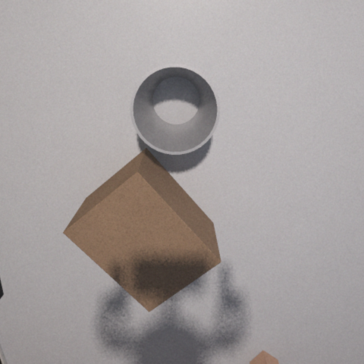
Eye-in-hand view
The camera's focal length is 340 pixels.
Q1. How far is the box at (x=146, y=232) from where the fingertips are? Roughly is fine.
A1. Around 29 cm

